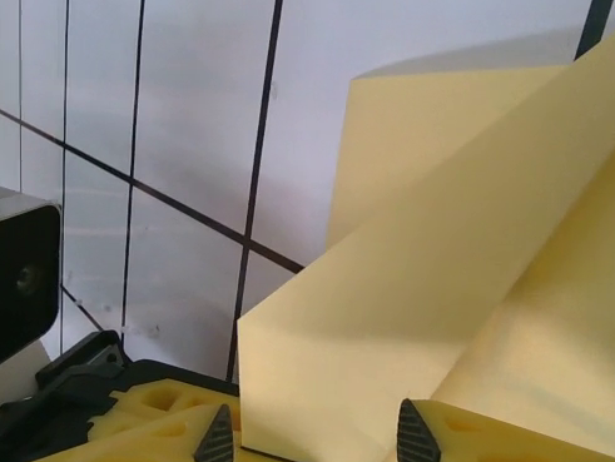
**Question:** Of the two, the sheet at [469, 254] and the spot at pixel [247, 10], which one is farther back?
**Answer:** the spot at pixel [247, 10]

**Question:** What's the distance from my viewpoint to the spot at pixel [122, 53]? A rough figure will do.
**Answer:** 25 cm

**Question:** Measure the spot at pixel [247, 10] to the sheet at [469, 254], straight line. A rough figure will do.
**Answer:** 12 cm

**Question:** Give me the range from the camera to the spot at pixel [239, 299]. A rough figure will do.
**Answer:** 19 cm

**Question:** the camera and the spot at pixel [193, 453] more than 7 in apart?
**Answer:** no

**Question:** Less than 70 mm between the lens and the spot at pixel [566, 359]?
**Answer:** no

